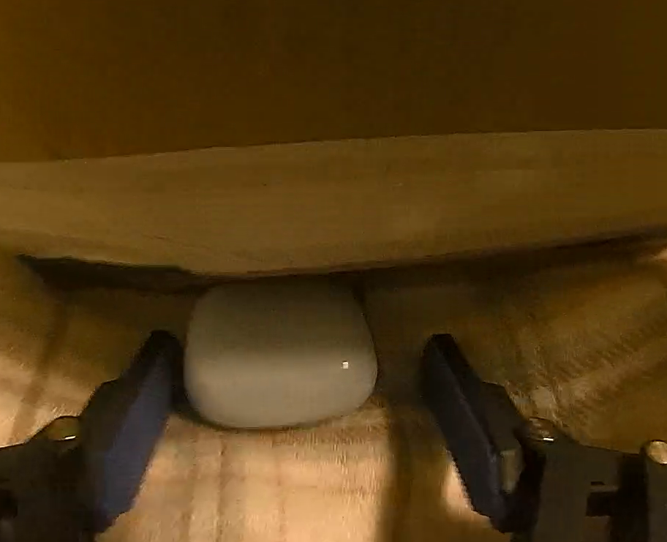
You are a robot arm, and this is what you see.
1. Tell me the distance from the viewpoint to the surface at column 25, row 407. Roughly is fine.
0.08 meters
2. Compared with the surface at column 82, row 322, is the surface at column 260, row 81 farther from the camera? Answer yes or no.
no
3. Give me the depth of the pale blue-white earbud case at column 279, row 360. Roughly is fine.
0.10 meters
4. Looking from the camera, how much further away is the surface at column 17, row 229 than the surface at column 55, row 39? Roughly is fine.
0.04 meters
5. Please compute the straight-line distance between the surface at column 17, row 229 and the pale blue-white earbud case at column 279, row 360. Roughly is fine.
0.07 meters
